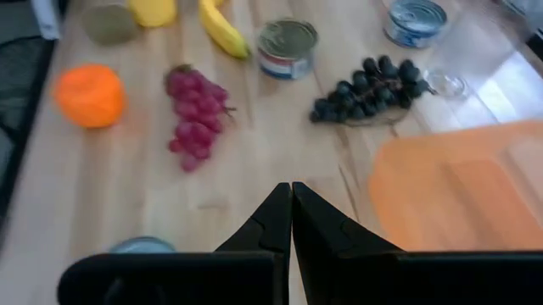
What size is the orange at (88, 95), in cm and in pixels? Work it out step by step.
Actual span ≈ 7.5 cm
Edge pixels: (86, 65), (91, 128)
Apparent span = √((91 − 86)² + (128 − 65)²) = 63 px
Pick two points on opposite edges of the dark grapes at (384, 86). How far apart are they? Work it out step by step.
Actual span ≈ 12.6 cm
Edge pixels: (337, 123), (415, 64)
Apparent span = √((415 − 337)² + (123 − 64)²) = 98 px
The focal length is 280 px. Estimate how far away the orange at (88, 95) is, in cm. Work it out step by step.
Depth = focal length × actual span / apparent span = 280 × 7.5 / 63 = 33.3 cm
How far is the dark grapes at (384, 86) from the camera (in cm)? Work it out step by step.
Depth = focal length × actual span / apparent span = 280 × 12.6 / 98 = 36.0 cm
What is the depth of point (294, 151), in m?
0.334
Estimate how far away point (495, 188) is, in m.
0.313
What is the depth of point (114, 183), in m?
0.310
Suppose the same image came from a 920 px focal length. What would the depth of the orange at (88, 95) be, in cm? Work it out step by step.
Depth = focal length × actual span / apparent span = 920 × 7.5 / 63 = 109.5 cm
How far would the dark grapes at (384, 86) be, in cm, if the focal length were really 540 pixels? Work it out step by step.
Depth = focal length × actual span / apparent span = 540 × 12.6 / 98 = 69.4 cm
